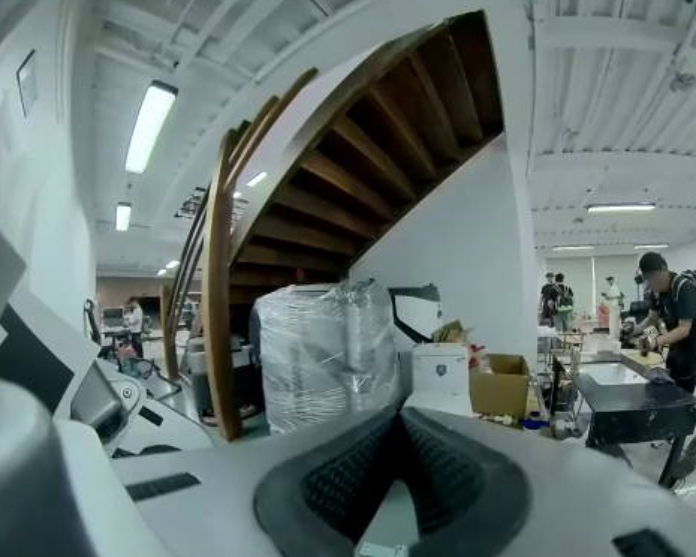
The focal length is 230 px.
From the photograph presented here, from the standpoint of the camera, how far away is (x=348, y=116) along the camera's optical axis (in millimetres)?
1330

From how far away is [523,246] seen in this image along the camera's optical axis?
5.499 ft

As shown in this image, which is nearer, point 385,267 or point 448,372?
point 448,372

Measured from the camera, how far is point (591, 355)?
0.959 metres

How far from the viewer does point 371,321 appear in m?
1.167

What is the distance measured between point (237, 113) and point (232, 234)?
3.430 feet

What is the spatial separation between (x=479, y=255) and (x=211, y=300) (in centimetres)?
223.7

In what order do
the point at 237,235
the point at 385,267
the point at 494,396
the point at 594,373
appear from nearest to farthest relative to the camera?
the point at 594,373, the point at 494,396, the point at 237,235, the point at 385,267

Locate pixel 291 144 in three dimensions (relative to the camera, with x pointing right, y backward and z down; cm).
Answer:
(-37.6, -133.9, -83.2)

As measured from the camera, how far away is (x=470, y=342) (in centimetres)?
185.1

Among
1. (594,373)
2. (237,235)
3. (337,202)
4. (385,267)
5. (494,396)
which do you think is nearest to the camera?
(594,373)

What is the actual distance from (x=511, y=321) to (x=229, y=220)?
252.5cm

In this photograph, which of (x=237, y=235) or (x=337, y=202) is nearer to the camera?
(x=237, y=235)

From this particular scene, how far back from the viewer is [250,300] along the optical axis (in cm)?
207.3

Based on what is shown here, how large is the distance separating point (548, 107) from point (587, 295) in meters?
4.865

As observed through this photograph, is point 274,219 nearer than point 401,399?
No

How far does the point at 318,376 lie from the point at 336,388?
10.3 centimetres

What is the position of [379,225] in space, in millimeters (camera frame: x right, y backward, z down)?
(320, -2353, -563)

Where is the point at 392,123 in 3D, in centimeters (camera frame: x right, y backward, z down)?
(26.0, -135.0, -104.2)

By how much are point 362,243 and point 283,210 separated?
1007mm

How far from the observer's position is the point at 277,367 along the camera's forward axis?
3.864 ft

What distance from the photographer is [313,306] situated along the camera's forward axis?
1093 millimetres

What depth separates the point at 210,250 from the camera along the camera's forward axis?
162.0 centimetres
